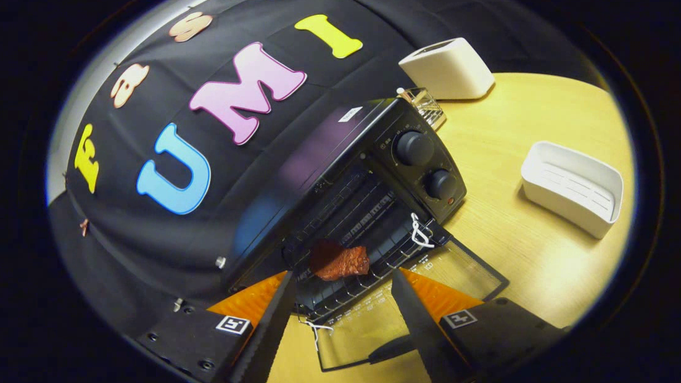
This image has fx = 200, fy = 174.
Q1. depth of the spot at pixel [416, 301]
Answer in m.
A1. 0.091

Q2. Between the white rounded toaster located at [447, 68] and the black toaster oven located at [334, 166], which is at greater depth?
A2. white rounded toaster

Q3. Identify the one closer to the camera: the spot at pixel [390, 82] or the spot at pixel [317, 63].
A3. spot at pixel [317, 63]

